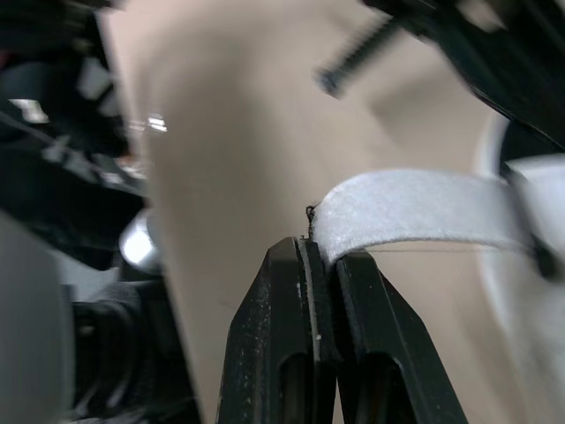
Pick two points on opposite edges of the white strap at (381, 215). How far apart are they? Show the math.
Actual size: about 4.9 cm
Edge pixels: (312, 222), (509, 205)
Size in the image = sqrt((509 - 312)^2 + (222 - 205)^2) = 198 px
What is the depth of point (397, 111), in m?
0.160
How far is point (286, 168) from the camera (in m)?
0.176
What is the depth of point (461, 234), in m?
0.076
